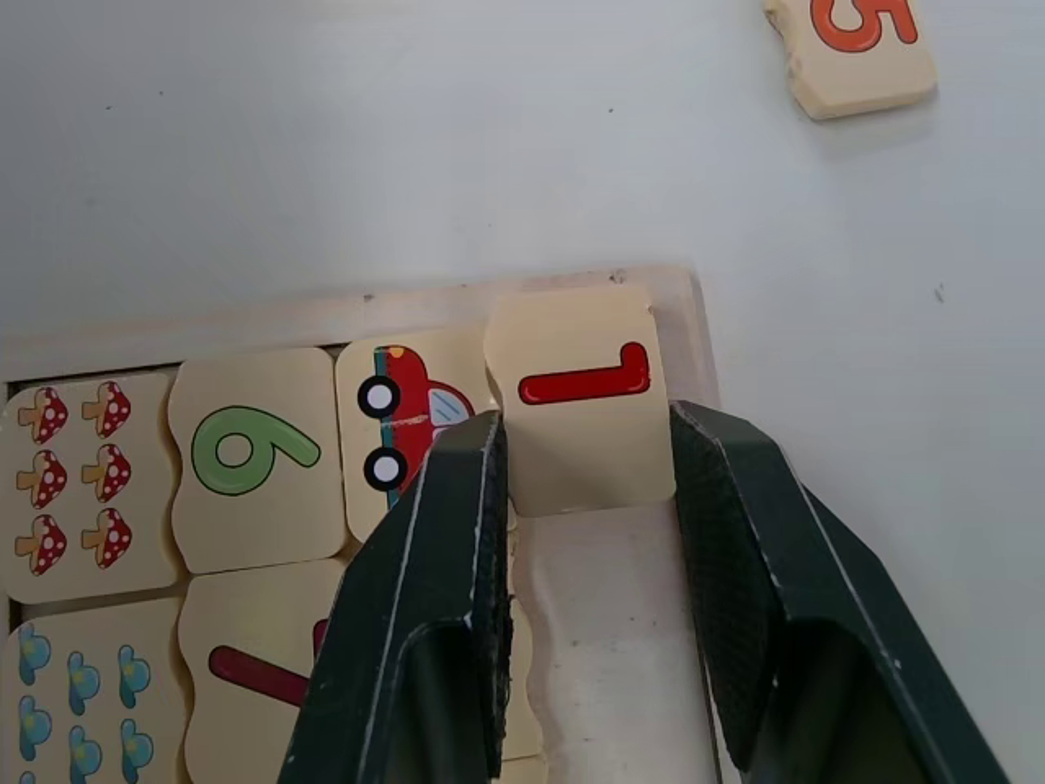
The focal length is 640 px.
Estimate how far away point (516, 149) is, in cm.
11.7
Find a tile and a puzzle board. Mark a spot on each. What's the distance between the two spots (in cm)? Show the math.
Tile: at (258, 502), depth ≈ 10.5 cm
Puzzle board: at (582, 685), depth ≈ 10.4 cm
Offset across the image ≈ 6.1 cm
Depth offset = 10.5 - 10.4 = 0.1 cm
Straight-line distance = √(offset across the image² + depth offset²) = √(6.1² + 0.1²) = 6.1 cm
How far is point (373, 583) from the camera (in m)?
0.064
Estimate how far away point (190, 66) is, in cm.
11.7
